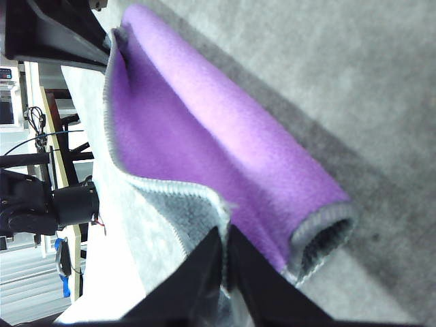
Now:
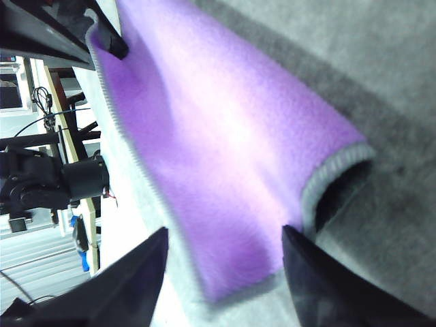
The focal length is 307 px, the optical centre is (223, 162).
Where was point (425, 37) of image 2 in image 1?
[396, 126]
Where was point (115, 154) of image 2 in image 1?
[107, 183]
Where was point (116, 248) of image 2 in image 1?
[101, 276]
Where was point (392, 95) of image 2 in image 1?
[368, 169]
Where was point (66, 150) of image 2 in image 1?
[56, 171]
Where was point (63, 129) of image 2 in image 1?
[55, 150]
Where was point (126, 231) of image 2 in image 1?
[112, 261]
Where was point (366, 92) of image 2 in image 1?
[346, 164]
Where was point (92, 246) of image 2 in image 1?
[75, 271]
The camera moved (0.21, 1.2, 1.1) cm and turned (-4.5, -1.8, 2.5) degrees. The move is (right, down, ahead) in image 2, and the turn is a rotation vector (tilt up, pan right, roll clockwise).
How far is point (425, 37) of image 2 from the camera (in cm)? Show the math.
In image 1: (396, 126)
Lens distortion: small
Without the rotation = (396, 126) rotated by (4.5, 1.8, -2.5) degrees = (409, 92)
Shift in y = 92 − 37 = 55 px
Pixels from centre = 92 − 162 = -70 px
Depth = (focal length × move down − pixels from centre × move ahead) ÷ shift = (307 × 1.2 − (-70) × 1.1) ÷ 55 = (368.4 − (-77)) ÷ 55 = 445.4 ÷ 55 = 8.1 cm
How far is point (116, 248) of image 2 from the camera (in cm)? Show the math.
In image 1: (101, 276)
Lens distortion: small
Without the rotation = (101, 276) rotated by (4.5, 1.8, -2.5) degrees = (119, 253)
Shift in y = 253 − 248 = 5 px, too small to triangulate
Depth ≈ 54.5 cm
